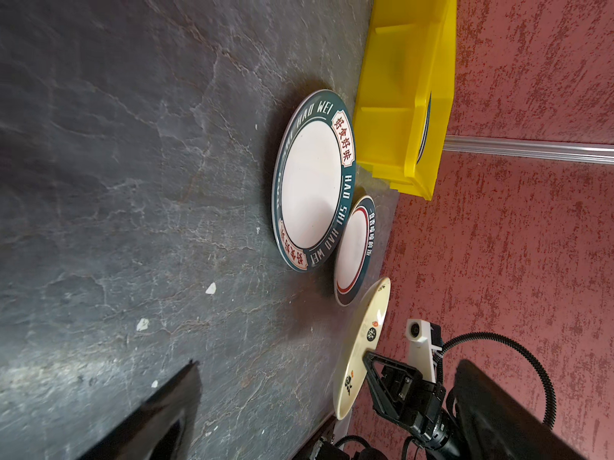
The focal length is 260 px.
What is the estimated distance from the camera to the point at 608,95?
18.42 inches

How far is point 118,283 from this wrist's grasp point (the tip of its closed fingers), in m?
0.120

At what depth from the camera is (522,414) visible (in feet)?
0.208

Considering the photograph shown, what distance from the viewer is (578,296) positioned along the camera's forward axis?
1.898 ft

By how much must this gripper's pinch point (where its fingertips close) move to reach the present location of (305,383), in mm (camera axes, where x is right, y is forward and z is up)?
(-8, 305, -169)

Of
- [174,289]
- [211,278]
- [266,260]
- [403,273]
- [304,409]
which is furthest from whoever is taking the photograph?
[403,273]

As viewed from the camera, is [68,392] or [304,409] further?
[304,409]

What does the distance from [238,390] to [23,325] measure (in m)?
0.182

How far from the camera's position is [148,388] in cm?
17.4

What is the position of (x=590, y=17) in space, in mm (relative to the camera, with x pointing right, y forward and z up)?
(441, 366, 311)

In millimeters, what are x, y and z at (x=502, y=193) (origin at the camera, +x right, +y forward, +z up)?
(561, 698, 99)

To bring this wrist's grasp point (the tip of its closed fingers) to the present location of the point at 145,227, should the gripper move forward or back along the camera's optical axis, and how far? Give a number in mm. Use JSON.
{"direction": "forward", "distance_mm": 58}

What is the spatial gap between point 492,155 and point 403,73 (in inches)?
23.72

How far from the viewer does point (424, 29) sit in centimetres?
29.7

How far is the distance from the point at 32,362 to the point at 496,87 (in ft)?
2.553

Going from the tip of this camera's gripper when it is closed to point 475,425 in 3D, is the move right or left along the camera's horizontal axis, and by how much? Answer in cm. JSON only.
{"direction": "right", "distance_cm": 4.7}

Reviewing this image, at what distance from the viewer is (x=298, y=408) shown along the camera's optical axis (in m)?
0.396

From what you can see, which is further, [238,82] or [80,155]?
[238,82]

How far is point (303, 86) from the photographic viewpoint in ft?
0.820

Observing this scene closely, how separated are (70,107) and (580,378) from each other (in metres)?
0.924

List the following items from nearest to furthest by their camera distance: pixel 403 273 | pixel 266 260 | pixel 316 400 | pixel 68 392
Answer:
pixel 68 392 < pixel 266 260 < pixel 316 400 < pixel 403 273

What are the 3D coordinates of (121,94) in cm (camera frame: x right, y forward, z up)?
(-8.7, 13.0, 6.0)

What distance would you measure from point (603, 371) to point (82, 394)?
0.904 metres

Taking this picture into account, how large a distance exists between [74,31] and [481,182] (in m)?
0.871

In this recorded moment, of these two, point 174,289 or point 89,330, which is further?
point 174,289

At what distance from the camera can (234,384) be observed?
9.80 inches

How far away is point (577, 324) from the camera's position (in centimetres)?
56.9
